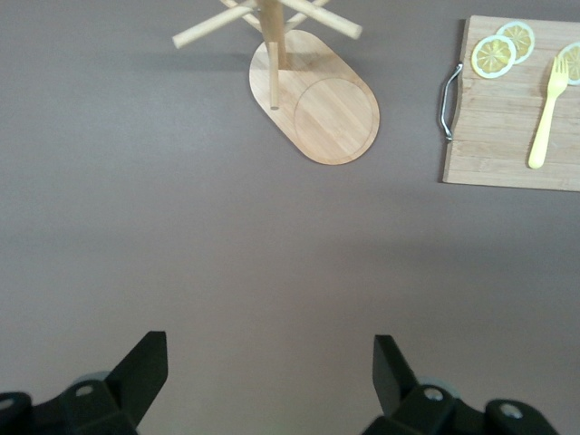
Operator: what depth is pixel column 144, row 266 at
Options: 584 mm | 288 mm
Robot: 584 mm
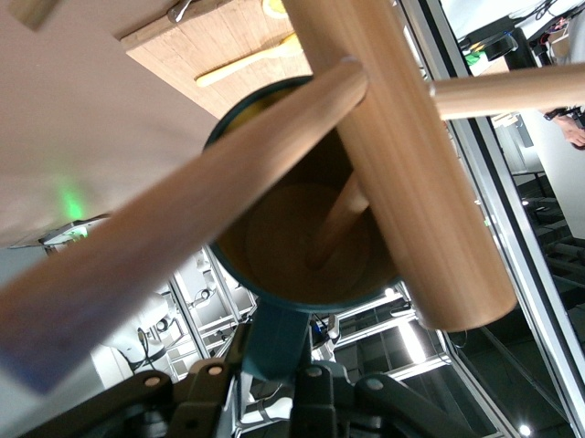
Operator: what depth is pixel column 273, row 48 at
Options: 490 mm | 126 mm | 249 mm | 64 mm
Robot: 490 mm
